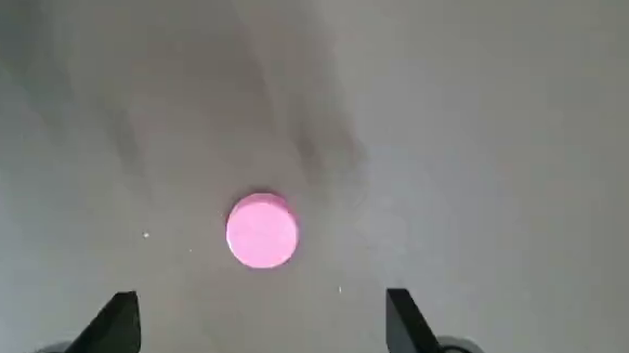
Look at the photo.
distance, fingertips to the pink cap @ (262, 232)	7 cm.
